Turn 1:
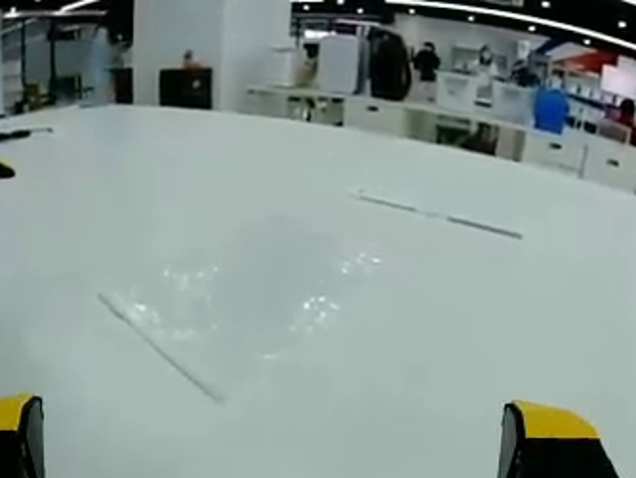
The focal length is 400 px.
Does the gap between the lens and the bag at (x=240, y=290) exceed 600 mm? No.
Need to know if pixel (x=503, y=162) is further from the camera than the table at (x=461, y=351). Yes.
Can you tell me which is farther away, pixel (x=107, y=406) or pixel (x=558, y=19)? pixel (x=558, y=19)
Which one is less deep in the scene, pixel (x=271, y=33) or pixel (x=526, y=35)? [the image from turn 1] pixel (x=271, y=33)
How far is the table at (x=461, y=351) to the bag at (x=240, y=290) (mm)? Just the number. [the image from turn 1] 204
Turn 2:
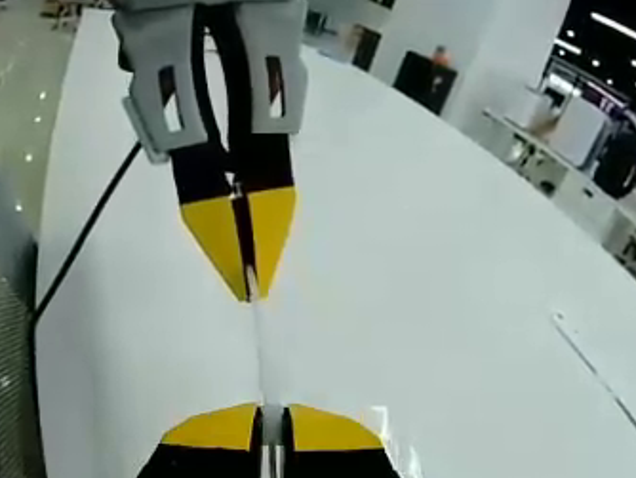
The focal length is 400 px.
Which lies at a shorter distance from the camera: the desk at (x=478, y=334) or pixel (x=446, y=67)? desk at (x=478, y=334)
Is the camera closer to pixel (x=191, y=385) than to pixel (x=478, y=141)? Yes.
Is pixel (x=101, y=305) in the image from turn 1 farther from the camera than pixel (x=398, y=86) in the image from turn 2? No.
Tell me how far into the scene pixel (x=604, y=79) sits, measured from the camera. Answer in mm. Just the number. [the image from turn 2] 3930
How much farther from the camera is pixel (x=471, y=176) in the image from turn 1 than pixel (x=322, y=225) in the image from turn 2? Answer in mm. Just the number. 385
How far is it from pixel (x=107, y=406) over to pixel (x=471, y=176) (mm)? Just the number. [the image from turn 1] 836
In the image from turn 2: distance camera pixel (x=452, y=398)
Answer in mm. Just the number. 320
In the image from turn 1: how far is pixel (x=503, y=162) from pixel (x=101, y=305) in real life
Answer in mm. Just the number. 1045
